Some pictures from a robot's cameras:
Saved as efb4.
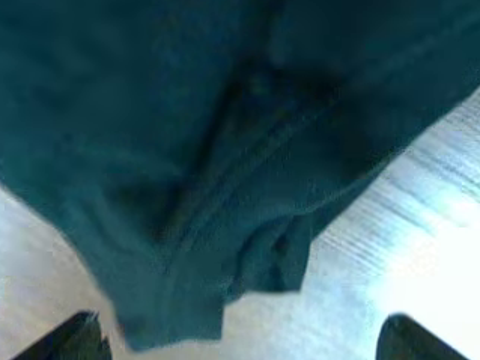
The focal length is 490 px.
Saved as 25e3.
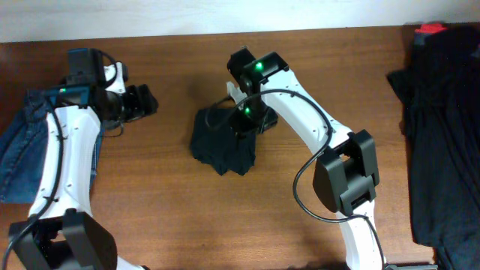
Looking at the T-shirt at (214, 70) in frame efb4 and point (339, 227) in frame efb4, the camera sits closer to the T-shirt at (214, 70) in frame efb4.
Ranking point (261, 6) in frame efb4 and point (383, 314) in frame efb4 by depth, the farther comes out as point (383, 314) in frame efb4.
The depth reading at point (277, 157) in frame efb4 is 6.0 in.
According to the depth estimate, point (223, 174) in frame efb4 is 6.3 in from the camera.
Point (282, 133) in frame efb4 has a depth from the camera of 5.9 in.
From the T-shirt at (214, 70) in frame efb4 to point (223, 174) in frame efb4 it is 1.3 in.
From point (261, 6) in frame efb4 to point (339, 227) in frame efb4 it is 3.4 in.
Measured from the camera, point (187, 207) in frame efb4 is 6.6 in away.
